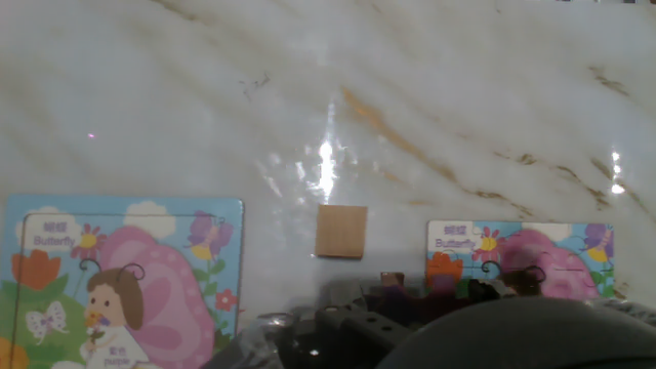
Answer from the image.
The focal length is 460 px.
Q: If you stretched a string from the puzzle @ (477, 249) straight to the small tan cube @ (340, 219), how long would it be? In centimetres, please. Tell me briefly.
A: The real-world distance between the puzzle @ (477, 249) and the small tan cube @ (340, 219) is approximately 9.5 cm.
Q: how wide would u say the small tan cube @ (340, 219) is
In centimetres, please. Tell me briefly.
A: The true width of the small tan cube @ (340, 219) is 2.9 cm.
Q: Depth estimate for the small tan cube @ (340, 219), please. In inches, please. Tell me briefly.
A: From the viewpoint of this photo, the small tan cube @ (340, 219) is 10.7 in away.
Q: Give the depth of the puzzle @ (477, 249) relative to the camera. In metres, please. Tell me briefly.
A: The estimated depth of the puzzle @ (477, 249) from the camera is 0.299 m.
